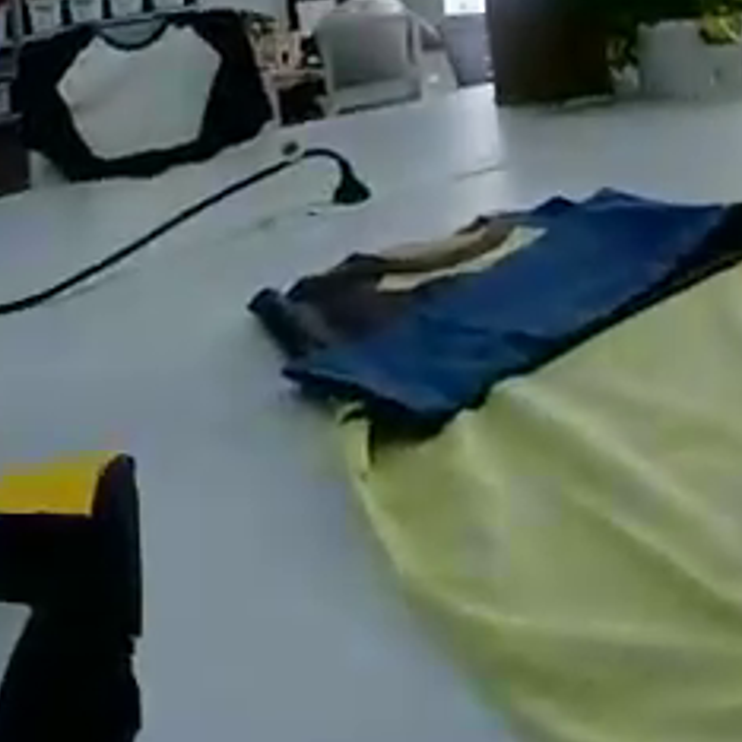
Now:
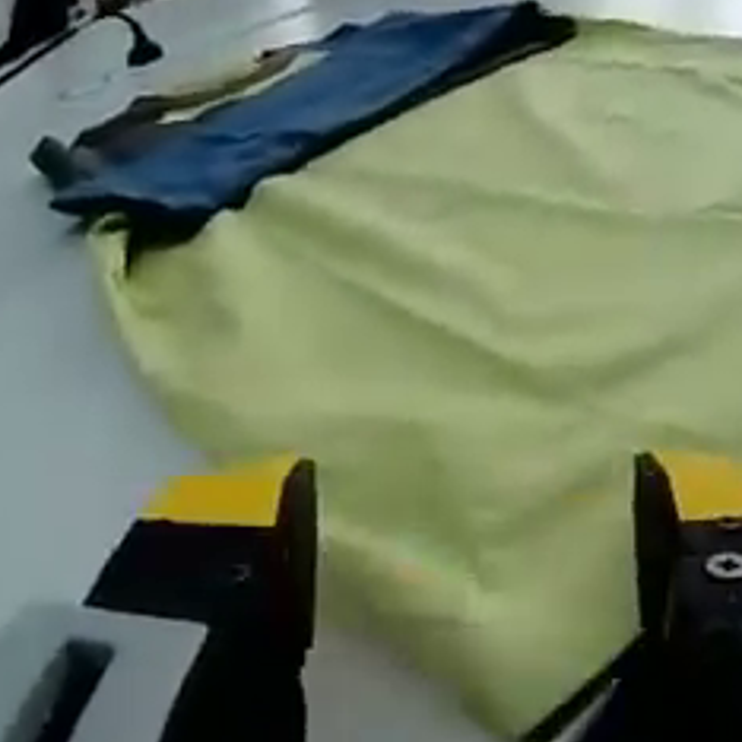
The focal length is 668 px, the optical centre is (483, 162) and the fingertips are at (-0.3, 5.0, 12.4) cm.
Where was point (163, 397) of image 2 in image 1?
[419, 605]
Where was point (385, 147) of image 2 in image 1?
[610, 360]
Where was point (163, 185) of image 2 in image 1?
[396, 372]
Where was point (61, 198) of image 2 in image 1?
[294, 367]
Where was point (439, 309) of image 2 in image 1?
[665, 545]
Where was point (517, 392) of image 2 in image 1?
[732, 632]
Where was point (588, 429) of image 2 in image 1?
out of view
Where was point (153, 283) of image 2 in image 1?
[399, 483]
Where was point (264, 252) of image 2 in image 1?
[506, 466]
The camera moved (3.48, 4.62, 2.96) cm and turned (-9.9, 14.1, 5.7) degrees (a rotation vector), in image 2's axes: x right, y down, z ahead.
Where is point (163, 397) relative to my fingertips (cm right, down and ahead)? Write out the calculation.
In image 1: (419, 605)
Lens distortion: too large to triangulate
Estimated depth ≈ 16.5 cm
Right of the camera ≈ -9.1 cm
Down from the camera ≈ 6.7 cm
Offset = (right, down, depth) - fingertips = (-9.1, 6.7, 16.5) - (-0.3, 5.0, 12.4) = (-8.8, 1.7, 4.1) cm
If I closed now, would that point be between the fingertips? no
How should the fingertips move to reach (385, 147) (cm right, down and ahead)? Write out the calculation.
In image 1: (610, 360)
Lens distortion: too large to triangulate
Estimated depth ≈ 30.9 cm
Right of the camera = (x - centre x) * depth / focal length = (385 - 483) * 30.9 / 668 = -4.5 cm
Down from the camera = (y - centre y) * depth / focal length = (147 - 162) * 30.9 / 668 = -0.7 cm
Offset = (right, down, depth) - fingertips = (-4.5, -0.7, 30.9) - (-0.3, 5.0, 12.4) = (-4.2, -5.7, 18.5) cm
If I closed now, would that point be between the fingertips? no
